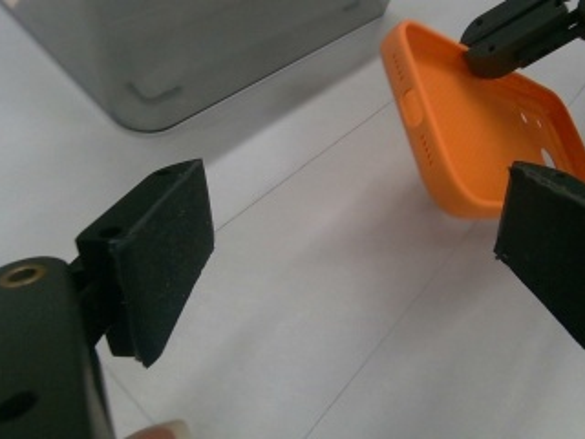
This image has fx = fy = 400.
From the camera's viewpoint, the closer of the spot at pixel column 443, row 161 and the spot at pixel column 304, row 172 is the spot at pixel column 443, row 161.
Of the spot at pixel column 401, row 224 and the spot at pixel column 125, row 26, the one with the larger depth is the spot at pixel column 401, row 224.
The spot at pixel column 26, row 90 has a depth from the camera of 20.8 cm.
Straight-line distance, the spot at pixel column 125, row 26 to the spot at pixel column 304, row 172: 10.9 cm.
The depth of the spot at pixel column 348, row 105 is 25.4 cm.
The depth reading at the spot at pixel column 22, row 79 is 21.1 cm.
